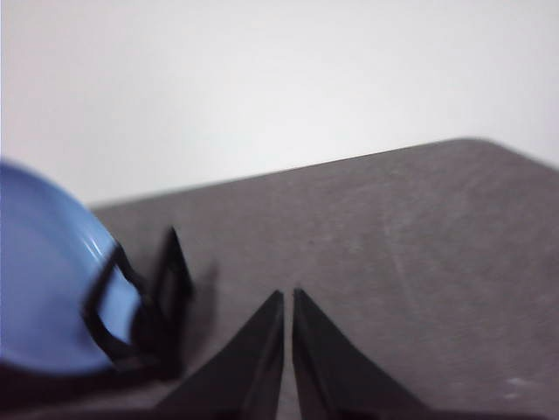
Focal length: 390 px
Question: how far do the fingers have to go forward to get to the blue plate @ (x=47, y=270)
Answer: 205 millimetres

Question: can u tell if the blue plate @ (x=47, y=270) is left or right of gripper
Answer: left

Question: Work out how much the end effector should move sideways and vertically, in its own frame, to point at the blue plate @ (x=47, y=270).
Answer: 213 millimetres left, 107 millimetres down

